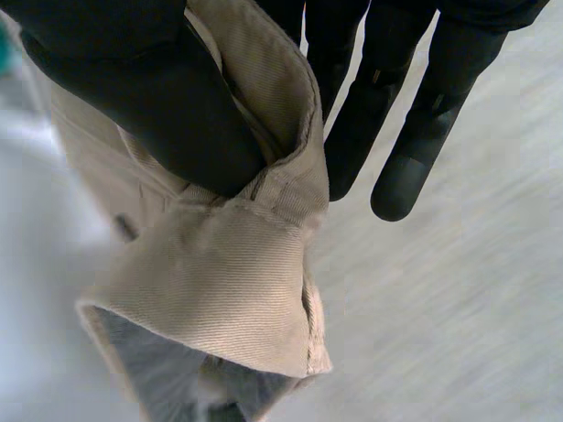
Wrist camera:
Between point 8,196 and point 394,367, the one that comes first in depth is point 8,196.
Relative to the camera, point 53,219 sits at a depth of 452 millimetres.
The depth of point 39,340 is 387 millimetres.
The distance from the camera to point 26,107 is 549 millimetres.
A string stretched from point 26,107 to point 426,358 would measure 689 millimetres.
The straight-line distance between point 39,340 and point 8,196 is 168 millimetres.
